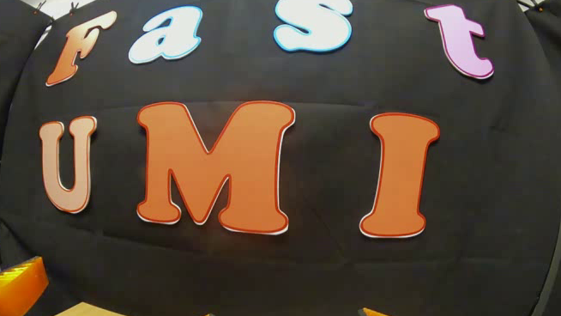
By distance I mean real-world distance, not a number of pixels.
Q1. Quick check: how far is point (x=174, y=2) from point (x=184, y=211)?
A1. around 66.8 cm

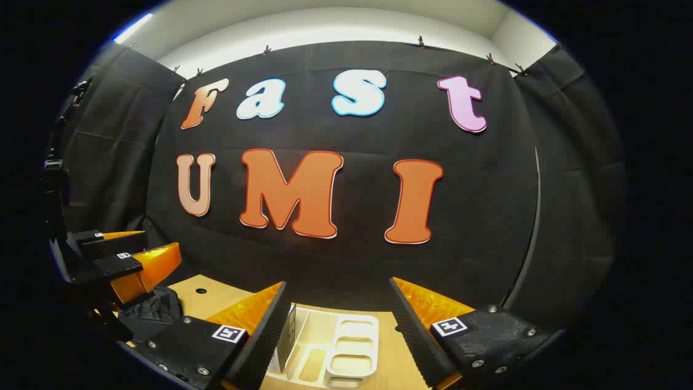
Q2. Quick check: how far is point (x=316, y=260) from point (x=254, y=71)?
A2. around 92.9 cm

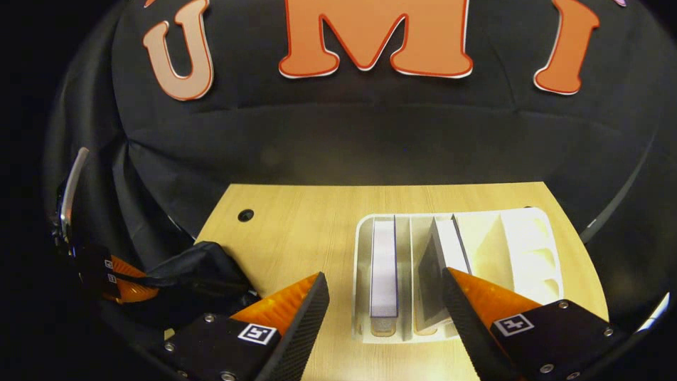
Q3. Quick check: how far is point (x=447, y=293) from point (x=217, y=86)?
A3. around 56.6 cm

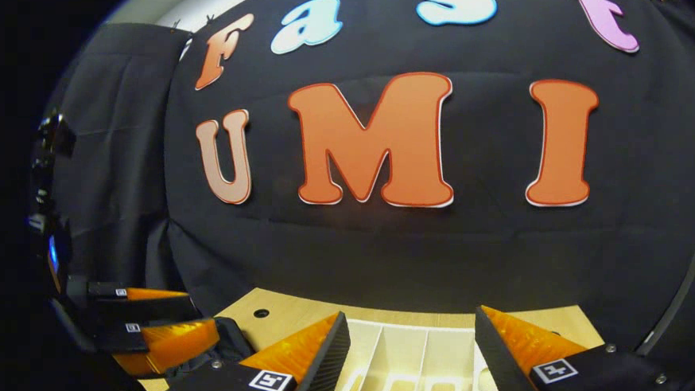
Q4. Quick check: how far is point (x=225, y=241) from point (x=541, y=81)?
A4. around 104.1 cm

